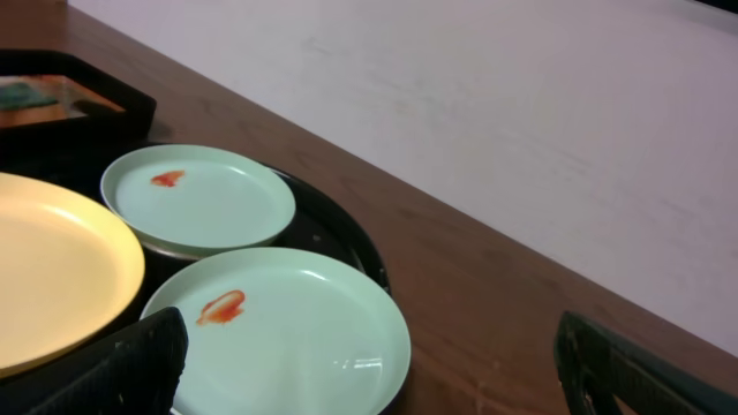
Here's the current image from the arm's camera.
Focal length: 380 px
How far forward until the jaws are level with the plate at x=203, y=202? Roughly 0.29 metres.
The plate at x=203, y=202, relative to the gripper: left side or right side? From what I can see, left.
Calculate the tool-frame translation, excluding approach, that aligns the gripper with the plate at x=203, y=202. Move 0.17 metres to the left and 0.09 metres down.
